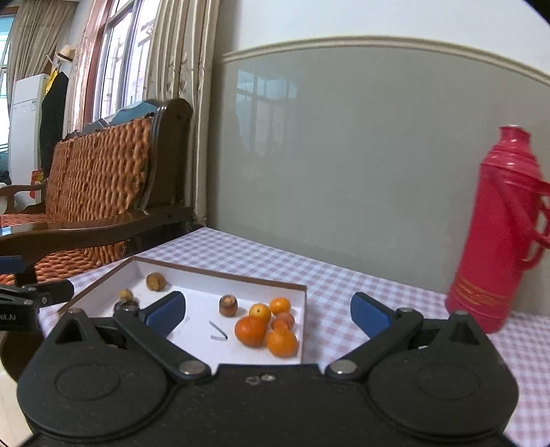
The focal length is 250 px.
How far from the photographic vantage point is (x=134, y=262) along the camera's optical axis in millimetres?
447

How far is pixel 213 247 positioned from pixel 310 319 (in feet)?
1.131

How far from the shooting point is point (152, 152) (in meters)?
0.666

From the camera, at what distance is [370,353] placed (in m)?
0.062

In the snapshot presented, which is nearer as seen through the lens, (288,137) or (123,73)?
(288,137)

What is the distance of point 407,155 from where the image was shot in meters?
0.483

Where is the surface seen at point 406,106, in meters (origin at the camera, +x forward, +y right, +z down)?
(0.454, 0.302, -0.277)

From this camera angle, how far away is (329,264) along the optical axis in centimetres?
59.3

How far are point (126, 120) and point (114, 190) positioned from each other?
305 mm

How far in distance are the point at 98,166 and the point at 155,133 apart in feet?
1.342

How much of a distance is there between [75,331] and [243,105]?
0.733 m

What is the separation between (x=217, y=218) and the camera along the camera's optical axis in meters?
0.828

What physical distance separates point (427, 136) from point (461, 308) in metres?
0.357

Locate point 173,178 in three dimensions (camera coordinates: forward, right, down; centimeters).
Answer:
(73.5, -28.9, -16.7)

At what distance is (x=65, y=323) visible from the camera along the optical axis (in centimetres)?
6.5

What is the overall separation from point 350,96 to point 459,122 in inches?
10.18

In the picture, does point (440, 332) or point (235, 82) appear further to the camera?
point (235, 82)

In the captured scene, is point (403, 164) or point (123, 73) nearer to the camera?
point (403, 164)

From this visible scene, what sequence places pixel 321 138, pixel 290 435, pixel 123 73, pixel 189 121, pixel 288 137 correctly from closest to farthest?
1. pixel 290 435
2. pixel 321 138
3. pixel 288 137
4. pixel 189 121
5. pixel 123 73

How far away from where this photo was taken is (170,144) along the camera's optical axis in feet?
2.265

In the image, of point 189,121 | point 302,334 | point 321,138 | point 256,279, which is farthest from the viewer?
point 189,121

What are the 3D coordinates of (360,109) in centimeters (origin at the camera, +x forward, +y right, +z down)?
(51.3, 21.0, -28.3)

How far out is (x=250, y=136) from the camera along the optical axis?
0.689 meters
